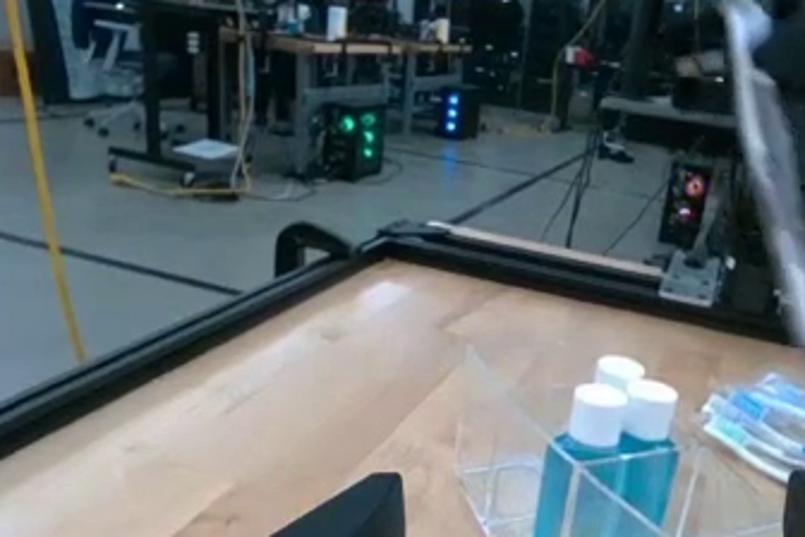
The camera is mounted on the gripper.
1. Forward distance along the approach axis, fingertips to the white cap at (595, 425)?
About 20.2 cm
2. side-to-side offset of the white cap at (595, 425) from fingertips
Right by 2.1 cm
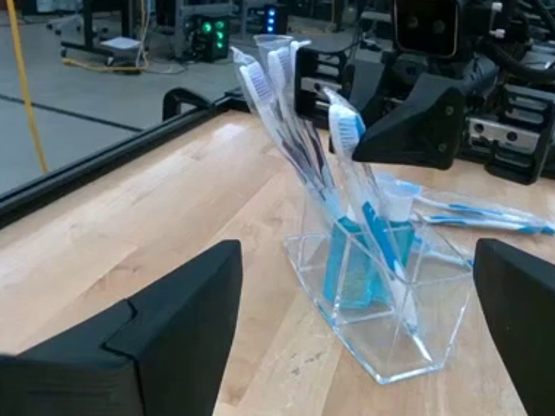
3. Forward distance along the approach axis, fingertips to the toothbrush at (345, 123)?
About 15.2 cm
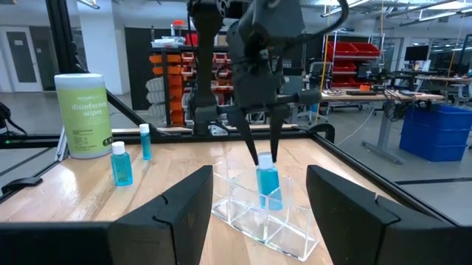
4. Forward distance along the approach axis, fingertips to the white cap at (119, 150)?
About 33.6 cm
